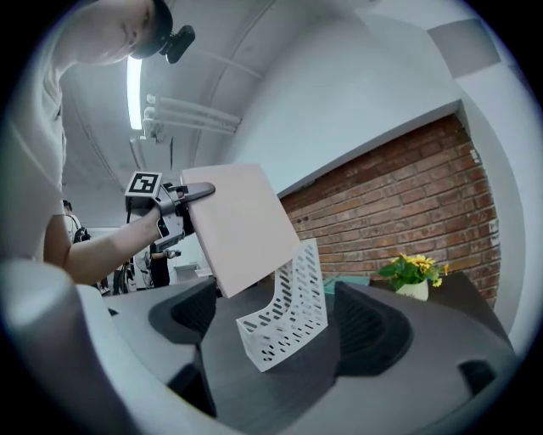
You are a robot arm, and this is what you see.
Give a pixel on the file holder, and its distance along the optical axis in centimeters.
(289, 316), 28.4 cm
